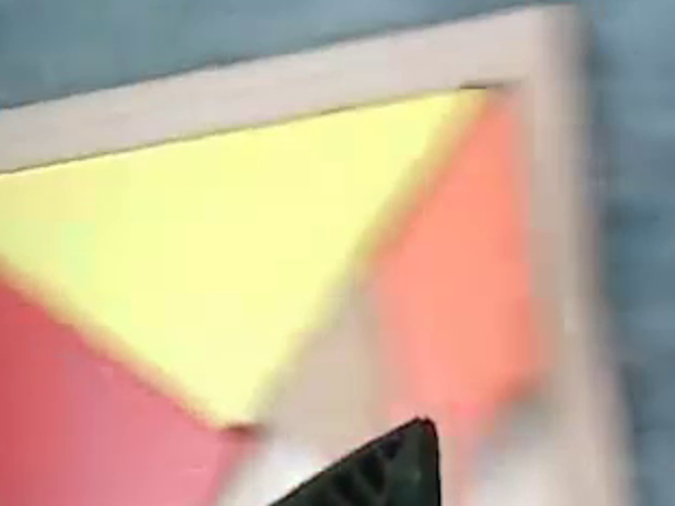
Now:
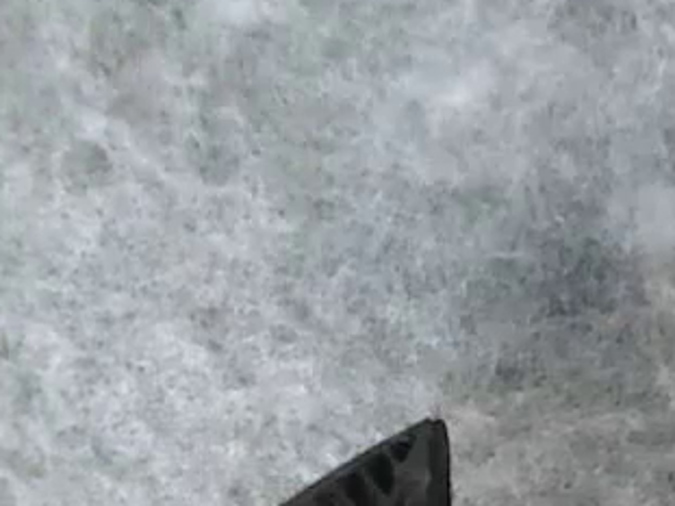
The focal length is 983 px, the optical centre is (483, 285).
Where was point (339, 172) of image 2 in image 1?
out of view
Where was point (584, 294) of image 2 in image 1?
out of view
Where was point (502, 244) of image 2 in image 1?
out of view
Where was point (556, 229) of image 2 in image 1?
out of view
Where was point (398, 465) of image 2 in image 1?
on the gripper
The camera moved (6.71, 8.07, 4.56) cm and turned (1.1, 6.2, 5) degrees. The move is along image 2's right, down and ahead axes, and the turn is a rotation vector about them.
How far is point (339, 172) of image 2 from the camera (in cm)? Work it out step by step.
Match in image 1: out of view, so can't triangulate
Depth by eye ~ 13.7 cm
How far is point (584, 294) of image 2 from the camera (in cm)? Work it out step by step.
Match in image 1: out of view, so can't triangulate
Depth by eye ~ 14.0 cm
